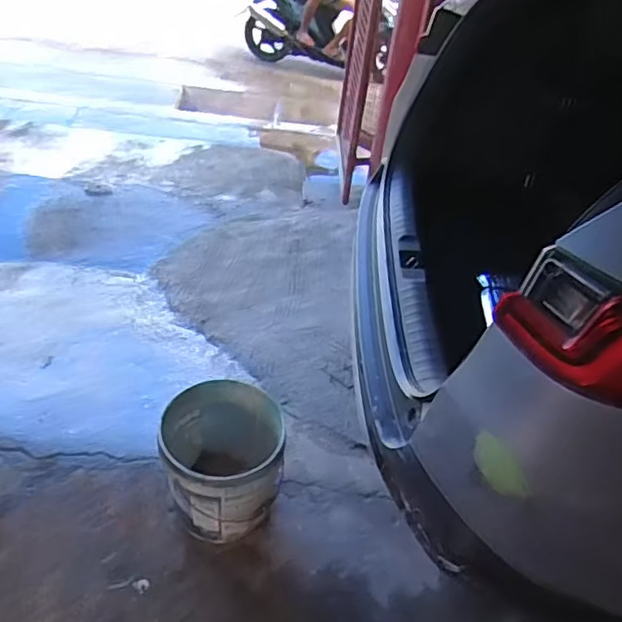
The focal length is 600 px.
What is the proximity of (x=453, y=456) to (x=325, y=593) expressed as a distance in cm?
75.0

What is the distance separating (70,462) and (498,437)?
1380 millimetres

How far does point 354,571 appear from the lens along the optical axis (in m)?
1.597

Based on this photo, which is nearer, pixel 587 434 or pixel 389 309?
pixel 587 434

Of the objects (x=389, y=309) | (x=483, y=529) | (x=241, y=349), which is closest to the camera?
(x=483, y=529)

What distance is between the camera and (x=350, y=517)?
5.618ft

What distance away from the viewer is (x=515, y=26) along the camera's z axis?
1745 mm

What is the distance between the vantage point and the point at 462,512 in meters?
1.054

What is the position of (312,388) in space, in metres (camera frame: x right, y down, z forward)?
(0.005, 0.282, 2.195)

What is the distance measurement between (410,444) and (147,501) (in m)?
0.899

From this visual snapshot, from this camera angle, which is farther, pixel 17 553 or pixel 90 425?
pixel 90 425

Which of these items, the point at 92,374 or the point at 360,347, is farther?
the point at 92,374

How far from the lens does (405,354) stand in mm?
1348

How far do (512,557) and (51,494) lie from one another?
1281 mm

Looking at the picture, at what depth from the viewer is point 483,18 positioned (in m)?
1.777

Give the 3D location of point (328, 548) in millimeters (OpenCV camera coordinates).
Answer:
(46, 647, 1644)

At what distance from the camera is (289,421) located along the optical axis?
2067 millimetres

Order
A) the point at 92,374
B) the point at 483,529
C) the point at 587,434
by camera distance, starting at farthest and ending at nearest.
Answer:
the point at 92,374
the point at 483,529
the point at 587,434

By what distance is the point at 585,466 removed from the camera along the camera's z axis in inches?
33.62

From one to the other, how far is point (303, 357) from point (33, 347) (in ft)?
3.468

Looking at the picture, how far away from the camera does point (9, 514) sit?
1637mm

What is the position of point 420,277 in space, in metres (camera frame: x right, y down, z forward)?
(0.283, -0.086, 1.551)

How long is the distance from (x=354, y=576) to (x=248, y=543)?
29.3 centimetres
